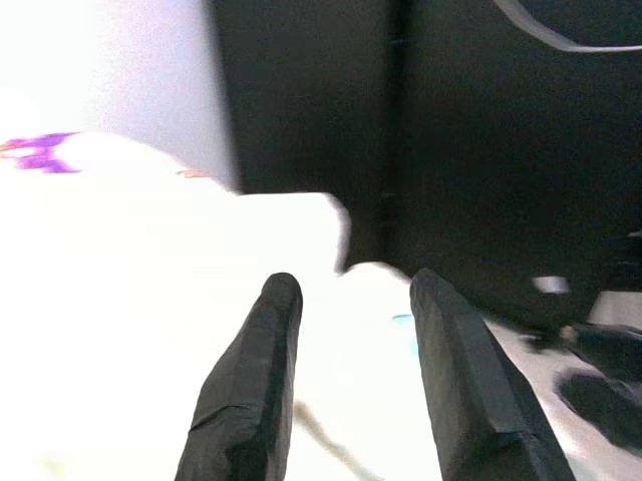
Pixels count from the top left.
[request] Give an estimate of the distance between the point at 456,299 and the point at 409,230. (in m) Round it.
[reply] 0.88 m
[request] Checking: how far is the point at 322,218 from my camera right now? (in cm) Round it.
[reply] 40 cm
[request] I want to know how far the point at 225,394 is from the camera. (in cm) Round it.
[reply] 6 cm
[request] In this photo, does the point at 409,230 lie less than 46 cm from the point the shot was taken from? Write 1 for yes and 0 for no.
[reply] 0
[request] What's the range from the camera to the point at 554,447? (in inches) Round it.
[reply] 2 in
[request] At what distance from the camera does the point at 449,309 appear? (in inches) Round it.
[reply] 3 in
